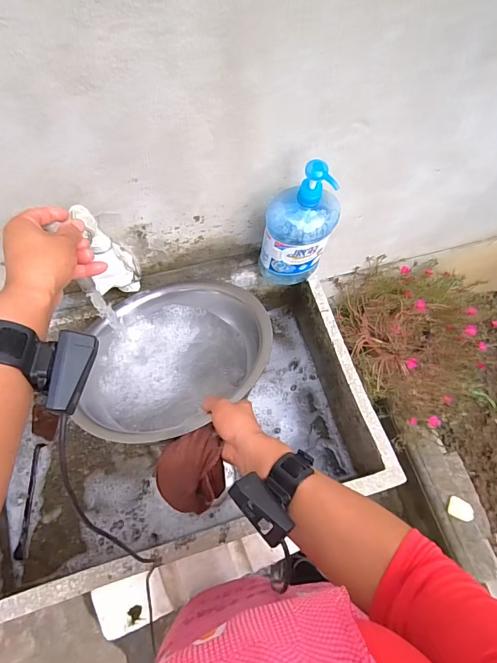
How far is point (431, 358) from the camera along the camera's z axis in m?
1.029

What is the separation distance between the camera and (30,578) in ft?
2.490

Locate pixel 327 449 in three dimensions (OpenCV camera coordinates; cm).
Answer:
(17.1, 25.5, 84.3)

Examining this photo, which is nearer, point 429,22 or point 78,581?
point 429,22

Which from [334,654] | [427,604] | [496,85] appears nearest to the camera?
[334,654]

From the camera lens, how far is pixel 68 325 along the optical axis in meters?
0.746

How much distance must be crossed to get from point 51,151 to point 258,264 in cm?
40.6

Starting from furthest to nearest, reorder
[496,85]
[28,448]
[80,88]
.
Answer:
[28,448]
[496,85]
[80,88]

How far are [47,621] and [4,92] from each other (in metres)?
1.409

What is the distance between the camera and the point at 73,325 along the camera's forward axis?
0.752m

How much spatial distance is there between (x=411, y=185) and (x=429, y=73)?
24.6 centimetres

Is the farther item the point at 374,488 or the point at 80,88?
the point at 374,488

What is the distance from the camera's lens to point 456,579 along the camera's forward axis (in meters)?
0.317

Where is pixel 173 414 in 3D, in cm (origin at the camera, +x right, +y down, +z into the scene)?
(-12.9, 14.2, 67.3)

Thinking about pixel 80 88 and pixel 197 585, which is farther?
pixel 197 585

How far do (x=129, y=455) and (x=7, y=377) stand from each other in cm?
60.2

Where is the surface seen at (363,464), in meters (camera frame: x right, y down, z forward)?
(0.223, 0.258, 0.759)

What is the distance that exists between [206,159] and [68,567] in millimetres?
783

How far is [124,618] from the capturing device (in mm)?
787

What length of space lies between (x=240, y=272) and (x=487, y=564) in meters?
0.983

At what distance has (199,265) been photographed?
79.4cm

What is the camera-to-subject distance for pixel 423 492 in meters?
1.102

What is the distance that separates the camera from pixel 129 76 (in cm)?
43.9
